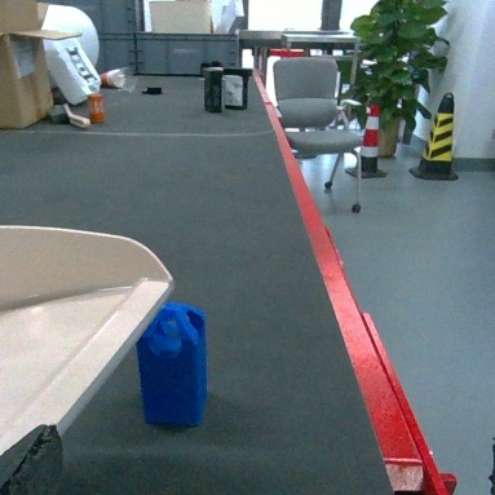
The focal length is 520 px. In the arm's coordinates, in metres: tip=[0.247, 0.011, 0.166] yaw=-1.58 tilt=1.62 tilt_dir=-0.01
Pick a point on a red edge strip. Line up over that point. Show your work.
Red edge strip: at (370, 363)
Going straight down, the gripper lands: below the picture
Offset right in the picture ≈ 0.131 m
Offset up in the picture ≈ 0.335 m
Picture right, in the arm's axes = (cos(yaw), sin(yaw)) = (cos(-1.58), sin(-1.58)) = (-0.009, -1.000)
Picture up, in the arm's axes = (-sin(yaw), cos(yaw)) = (1.000, -0.009)
Move = offset right × picture right + offset up × picture up = 0.131 × (-0.009, -1.000) + 0.335 × (1.000, -0.009) = (0.334, -0.134) m
New position = tip + move = (0.247, 0.011) + (0.334, -0.134) = (0.581, -0.123) m
Length of the move = √(0.334² + (-0.134)²) = 0.360 m
Already lined up (within 0.02 m)? 0.360 ≥ 0.02, so no
